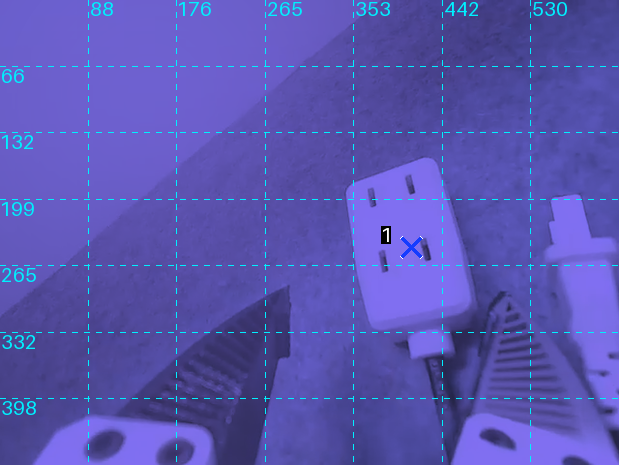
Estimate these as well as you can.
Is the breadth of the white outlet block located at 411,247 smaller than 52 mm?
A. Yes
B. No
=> A.
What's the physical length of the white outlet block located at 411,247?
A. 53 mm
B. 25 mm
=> A.
